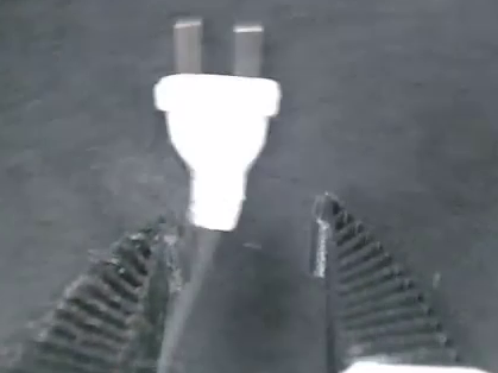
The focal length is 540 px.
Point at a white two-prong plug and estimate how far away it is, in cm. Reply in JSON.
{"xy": [220, 114], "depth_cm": 12.9}
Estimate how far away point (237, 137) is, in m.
0.131
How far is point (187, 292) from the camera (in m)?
0.147
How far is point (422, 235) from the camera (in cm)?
15.0
